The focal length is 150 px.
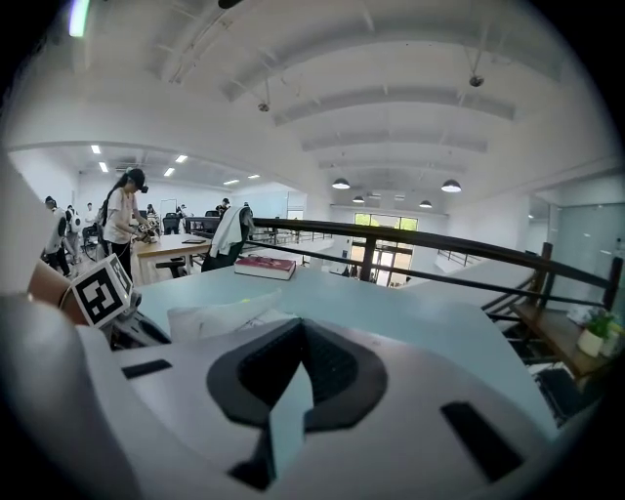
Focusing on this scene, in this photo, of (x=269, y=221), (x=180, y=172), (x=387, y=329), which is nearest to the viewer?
(x=387, y=329)

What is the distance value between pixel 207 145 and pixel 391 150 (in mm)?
4876

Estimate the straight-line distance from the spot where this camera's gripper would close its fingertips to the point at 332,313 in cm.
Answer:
34.0

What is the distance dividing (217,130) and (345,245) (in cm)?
675.0

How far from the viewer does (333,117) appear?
2.954m

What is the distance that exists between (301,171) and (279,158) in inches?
43.52

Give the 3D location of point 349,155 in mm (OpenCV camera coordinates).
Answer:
(1452, -3181, 4424)

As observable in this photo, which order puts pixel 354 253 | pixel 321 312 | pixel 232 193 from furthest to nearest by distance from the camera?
pixel 354 253, pixel 232 193, pixel 321 312

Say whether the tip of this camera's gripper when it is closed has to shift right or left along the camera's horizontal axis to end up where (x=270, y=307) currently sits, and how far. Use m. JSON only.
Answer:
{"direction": "left", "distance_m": 0.101}

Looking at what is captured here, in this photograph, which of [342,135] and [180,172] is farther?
[180,172]

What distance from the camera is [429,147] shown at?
2.988 metres

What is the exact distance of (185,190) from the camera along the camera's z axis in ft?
14.878

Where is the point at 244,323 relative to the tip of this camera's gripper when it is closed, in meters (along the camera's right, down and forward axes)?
(-0.141, 0.126, 0.209)

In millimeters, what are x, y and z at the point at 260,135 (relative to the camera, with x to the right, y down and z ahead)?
(-1164, -2876, 3086)

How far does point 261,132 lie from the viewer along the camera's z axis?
3067 mm

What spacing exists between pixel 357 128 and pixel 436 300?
4.521 m

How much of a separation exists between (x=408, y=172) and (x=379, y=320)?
19.956 feet

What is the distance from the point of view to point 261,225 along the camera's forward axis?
119.9 centimetres

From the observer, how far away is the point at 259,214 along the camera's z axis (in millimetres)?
5691

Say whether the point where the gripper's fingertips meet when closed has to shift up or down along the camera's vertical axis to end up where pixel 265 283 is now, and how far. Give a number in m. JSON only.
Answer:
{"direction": "down", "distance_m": 0.089}

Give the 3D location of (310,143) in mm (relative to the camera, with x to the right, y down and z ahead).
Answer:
(119, -3482, 4225)

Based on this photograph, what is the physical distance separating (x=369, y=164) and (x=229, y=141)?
4334mm

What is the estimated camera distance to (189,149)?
1.952 m

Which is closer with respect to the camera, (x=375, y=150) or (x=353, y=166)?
(x=375, y=150)

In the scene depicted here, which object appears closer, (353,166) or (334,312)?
(334,312)

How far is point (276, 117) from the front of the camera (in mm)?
3000

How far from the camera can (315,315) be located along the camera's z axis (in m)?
0.392
